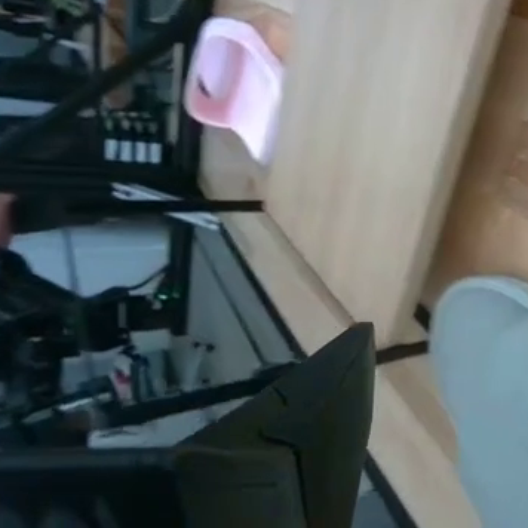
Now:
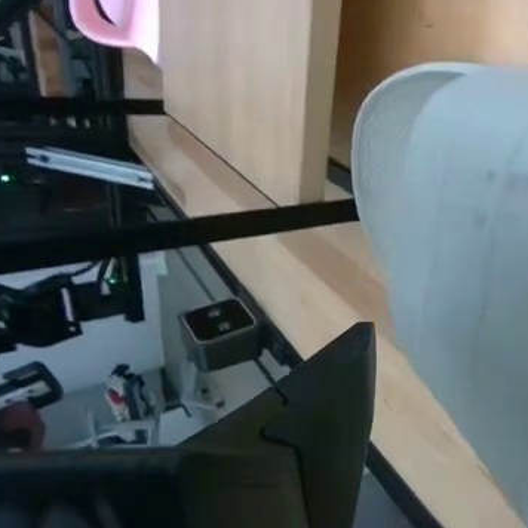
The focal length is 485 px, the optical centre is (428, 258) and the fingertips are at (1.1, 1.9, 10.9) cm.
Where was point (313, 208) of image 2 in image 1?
[401, 347]
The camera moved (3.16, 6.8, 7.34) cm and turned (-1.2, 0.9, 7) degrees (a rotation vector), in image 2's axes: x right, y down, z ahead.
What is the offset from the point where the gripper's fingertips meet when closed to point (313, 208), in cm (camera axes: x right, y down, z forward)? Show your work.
In image 1: (401, 347)
Lens distortion: small
Corrected for the turn = (401, 347) rotated by (1.2, -0.9, -7) degrees = (404, 340)
Parallax in y = 340 − 208 = 132 px
Pixels from centre = 340 − 258 = 82 px
Depth = (focal length × move down − pixels from centre × move ahead) ÷ parallax = (485 × 6.8 − 82 × 7.34) ÷ 132 = (3298 − 601.88) ÷ 132 = 2696.12 ÷ 132 = 20.4 cm
Right of the camera = (x − centre x) × depth ÷ focal length = (313 − 428) × 20.4 ÷ 485 = -4.8 cm
Down from the camera = (y − centre y) × depth ÷ focal length = (208 − 258) × 20.4 ÷ 485 = -2.1 cm
From the fingertips = (right, down, depth) − fingertips = (-4.8, -2.1, 20.4) − (1.1, 1.9, 10.9) = (-5.9, -4.0, 9.5) cm
Is that point where the fingertips would close? no
